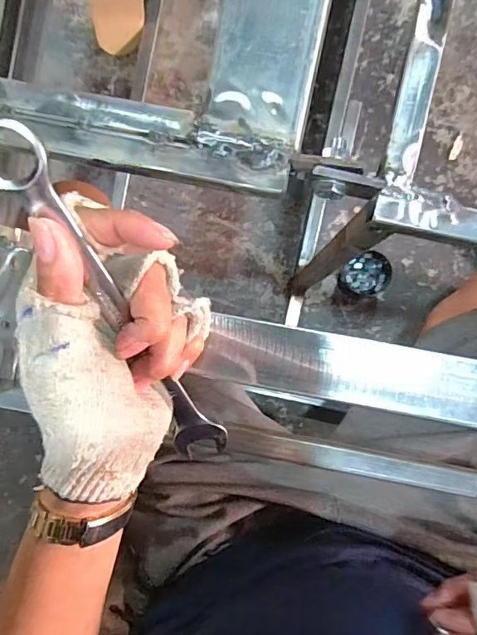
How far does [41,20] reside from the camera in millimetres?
385

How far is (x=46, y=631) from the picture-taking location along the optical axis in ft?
0.902

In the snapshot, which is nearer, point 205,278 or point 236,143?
point 236,143

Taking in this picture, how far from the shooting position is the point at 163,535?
38.9 cm

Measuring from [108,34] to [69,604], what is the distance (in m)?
0.685

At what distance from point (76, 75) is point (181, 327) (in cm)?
59.5

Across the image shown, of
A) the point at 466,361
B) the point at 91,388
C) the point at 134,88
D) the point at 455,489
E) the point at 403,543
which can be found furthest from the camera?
the point at 134,88

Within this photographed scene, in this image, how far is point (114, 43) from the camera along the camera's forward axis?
0.693 metres

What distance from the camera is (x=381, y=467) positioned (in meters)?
0.355

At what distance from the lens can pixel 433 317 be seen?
25.11 inches

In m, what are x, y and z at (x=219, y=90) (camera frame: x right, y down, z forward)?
(-0.011, -0.131, 0.298)

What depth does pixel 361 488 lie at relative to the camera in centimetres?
43.1

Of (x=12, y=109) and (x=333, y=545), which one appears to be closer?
(x=12, y=109)

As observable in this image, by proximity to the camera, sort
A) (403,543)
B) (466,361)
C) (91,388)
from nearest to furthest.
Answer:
(91,388), (466,361), (403,543)

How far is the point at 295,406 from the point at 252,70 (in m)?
0.509

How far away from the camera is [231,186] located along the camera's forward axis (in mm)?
299

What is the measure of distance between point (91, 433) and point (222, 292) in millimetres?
507

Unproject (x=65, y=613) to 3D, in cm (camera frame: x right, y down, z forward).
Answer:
(-10.4, 17.7, 27.7)

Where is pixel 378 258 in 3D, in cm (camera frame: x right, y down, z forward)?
(19.5, -8.0, 68.5)

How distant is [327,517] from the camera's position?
403 millimetres

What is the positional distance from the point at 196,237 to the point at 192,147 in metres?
0.423

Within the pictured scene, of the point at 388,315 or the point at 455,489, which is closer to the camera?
the point at 455,489

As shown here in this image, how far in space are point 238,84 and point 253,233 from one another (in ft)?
1.383
